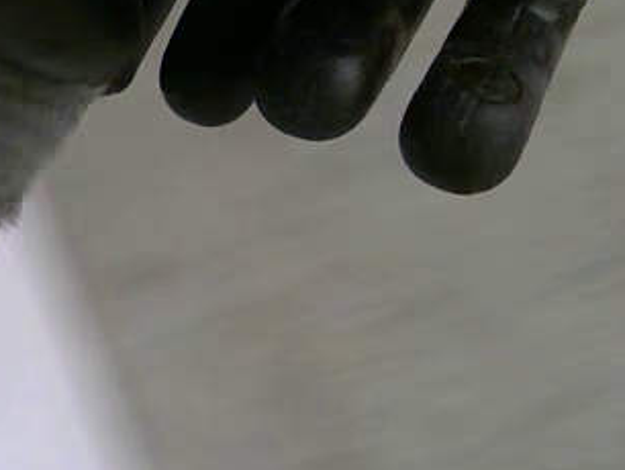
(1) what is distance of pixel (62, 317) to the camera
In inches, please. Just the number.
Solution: 23.8
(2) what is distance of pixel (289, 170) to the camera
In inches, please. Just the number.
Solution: 22.7
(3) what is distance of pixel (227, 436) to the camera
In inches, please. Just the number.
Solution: 23.2
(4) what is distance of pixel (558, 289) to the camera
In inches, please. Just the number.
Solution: 21.7
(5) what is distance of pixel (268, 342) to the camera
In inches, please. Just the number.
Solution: 22.9
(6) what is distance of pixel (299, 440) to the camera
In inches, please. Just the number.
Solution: 22.9
